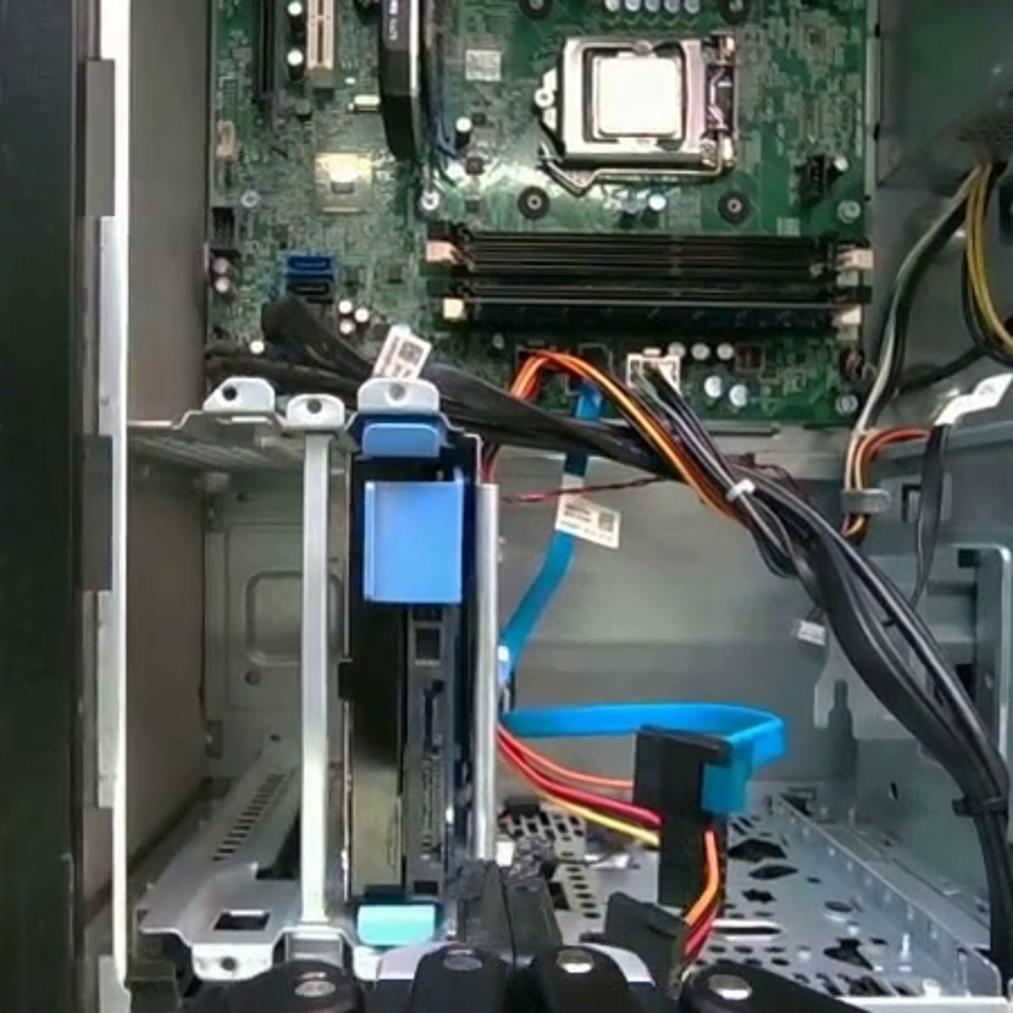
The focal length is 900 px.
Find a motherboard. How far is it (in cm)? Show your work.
Location: (611, 181)
Endpoints: (210, 212), (867, 212)
Apparent size = 867 - 210 = 657 px
Actual size: about 24.1 cm
Distance = focal length * actual size / apparent size = 900 * 24.1 / 657 = 33.0 cm
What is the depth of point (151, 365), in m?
0.26
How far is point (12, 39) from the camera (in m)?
0.17
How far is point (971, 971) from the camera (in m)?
0.21
